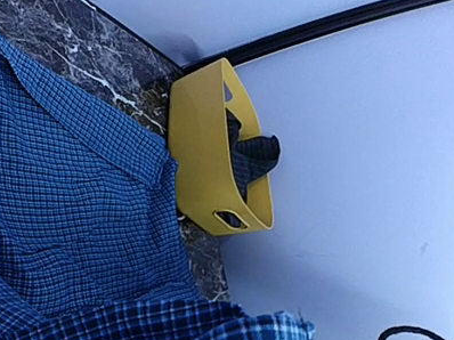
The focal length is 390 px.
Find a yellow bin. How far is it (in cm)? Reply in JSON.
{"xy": [200, 134], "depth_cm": 61.4}
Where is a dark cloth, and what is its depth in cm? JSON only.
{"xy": [254, 154], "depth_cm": 77.4}
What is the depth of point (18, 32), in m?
0.382
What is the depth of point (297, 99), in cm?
80.8
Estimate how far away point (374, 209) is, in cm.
72.2
